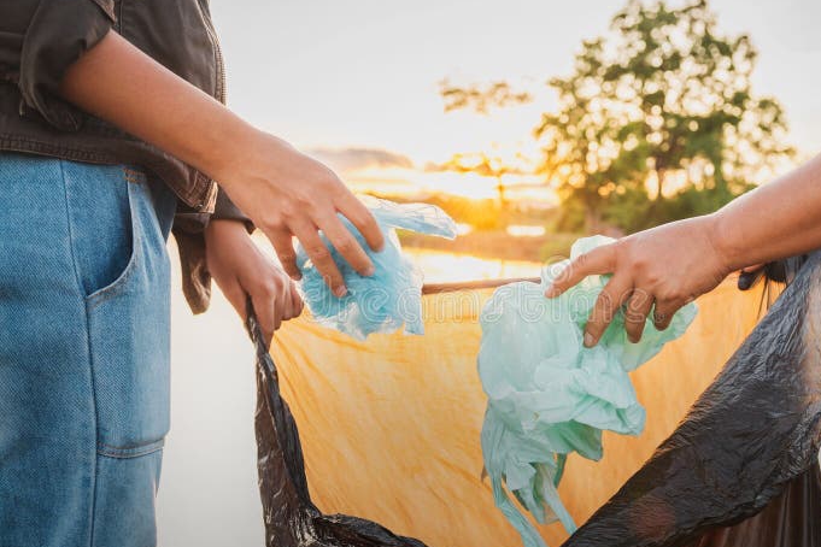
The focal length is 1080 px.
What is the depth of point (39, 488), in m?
0.766
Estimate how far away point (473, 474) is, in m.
1.149
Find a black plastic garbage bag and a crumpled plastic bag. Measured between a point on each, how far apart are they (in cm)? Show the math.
Black plastic garbage bag: pixel (649, 530), depth ≈ 87.7 cm
Crumpled plastic bag: pixel (556, 389), depth ≈ 92.7 cm
Difference in the image plane ≈ 13.1 cm
Depth difference = 92.7 - 87.7 = 5.0 cm
Distance = √(difference in the image plane² + depth difference²) = √(13.1² + 5.0²) = 14.0 cm
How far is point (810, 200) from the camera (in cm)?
83.2
